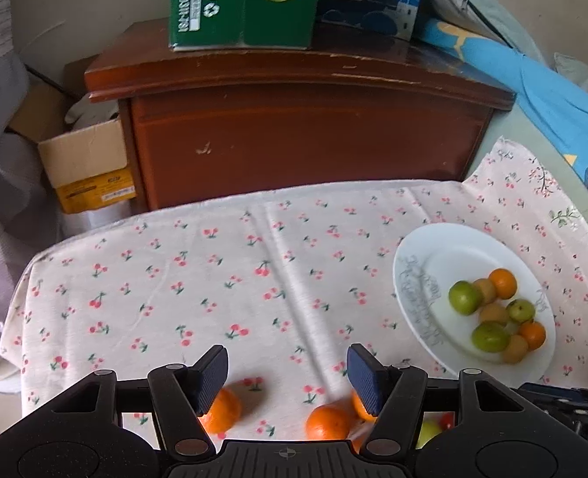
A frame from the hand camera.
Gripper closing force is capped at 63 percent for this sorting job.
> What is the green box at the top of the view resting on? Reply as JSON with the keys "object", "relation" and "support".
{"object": "green box", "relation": "on", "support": "brown wooden furniture"}
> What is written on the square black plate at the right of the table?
The plate at the right is round and white, not square and black.
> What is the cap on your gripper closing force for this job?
Your gripper closing force is capped at 63 percent.
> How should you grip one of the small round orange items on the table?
Gently, with light pressure around its sides.
> Please compare the blue printed box @ (371, 0) and the green cardboard carton @ (240, 8) and say which is nearer to the camera.
the green cardboard carton
